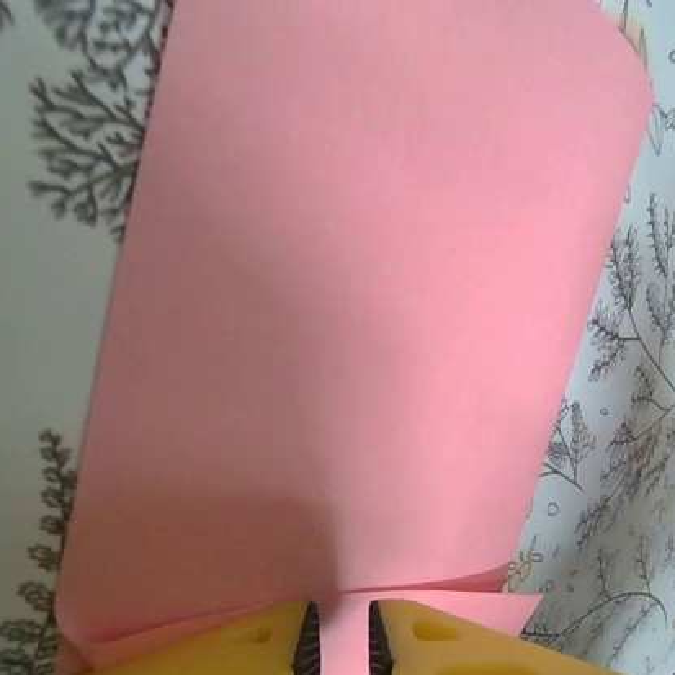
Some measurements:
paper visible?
yes
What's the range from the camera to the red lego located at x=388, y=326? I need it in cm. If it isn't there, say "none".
none
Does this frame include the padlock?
no
